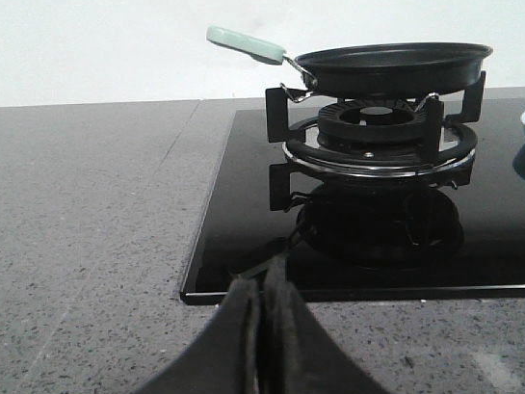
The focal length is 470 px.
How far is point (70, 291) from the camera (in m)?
0.266
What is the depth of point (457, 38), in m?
0.679
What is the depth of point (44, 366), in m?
0.213
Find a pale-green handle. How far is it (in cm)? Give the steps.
Position in the image: (263, 50)
Opposite edges: (207, 32), (283, 57)
Apparent size = √((283 − 207)² + (57 − 32)²) = 80 px
Real size ≈ 6.2 cm
Depth = focal length × real size ÷ apparent size = 470 × 6.2 ÷ 80 = 36.4 cm
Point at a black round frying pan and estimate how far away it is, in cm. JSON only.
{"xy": [417, 69], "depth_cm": 34.2}
